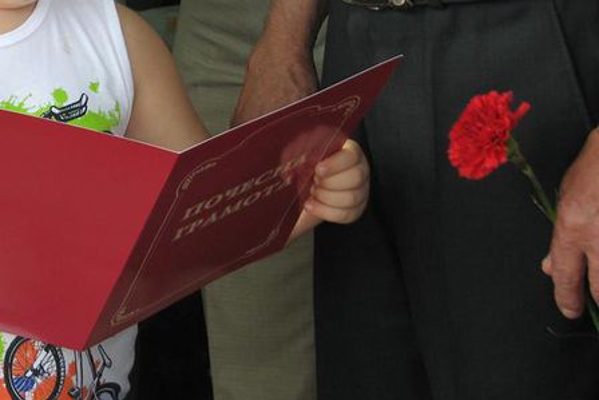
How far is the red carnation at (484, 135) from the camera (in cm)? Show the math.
Opposite edges: (501, 90), (467, 179)
Actual size ~ 7.6 cm
Size in the image = sqrt((501 - 467)**2 + (179 - 90)**2) = 95 px
Focal length ~ 3360 px
Distance from the camera = focal length * actual size / size in the image = 3360 * 7.6 / 95 = 268.8 cm
